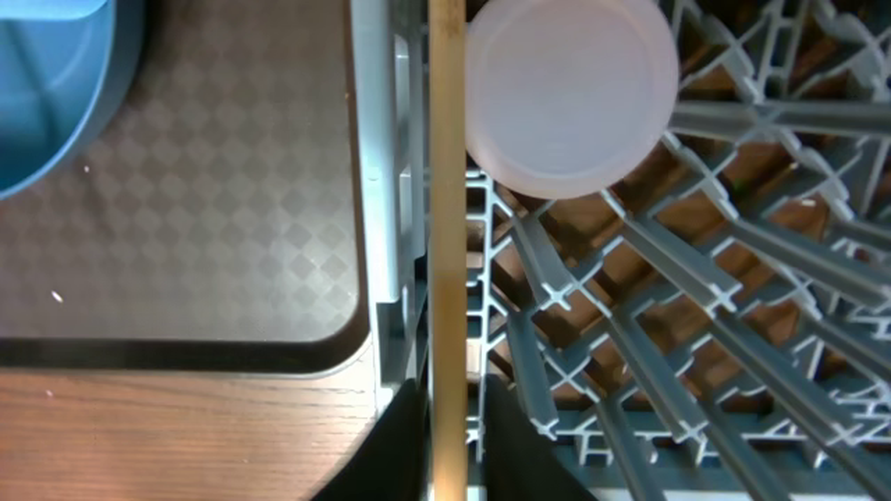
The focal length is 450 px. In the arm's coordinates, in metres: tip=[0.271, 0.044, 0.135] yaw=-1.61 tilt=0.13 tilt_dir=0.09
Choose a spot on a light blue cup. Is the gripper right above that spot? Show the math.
Light blue cup: at (70, 60)
Going straight down, the gripper lands at: (447, 232)
Gap right in the picture ≈ -0.177 m
Gap up in the picture ≈ 0.082 m
Picture right, in the arm's axes = (cos(yaw), sin(yaw)) = (cos(-1.61), sin(-1.61)) = (-0.039, -0.999)
Picture up, in the arm's axes = (-sin(yaw), cos(yaw)) = (0.999, -0.039)
Move = gap right · picture right + gap up · picture up = -0.177 · (-0.039, -0.999) + 0.082 · (0.999, -0.039) = (0.089, 0.174) m
Target = tip + move = (0.271, 0.044) + (0.089, 0.174) = (0.360, 0.218) m
Distance to move = √(0.089² + 0.174²) = 0.195 m
Lined up (within 0.02 m)? 0.195 ≥ 0.02, so no
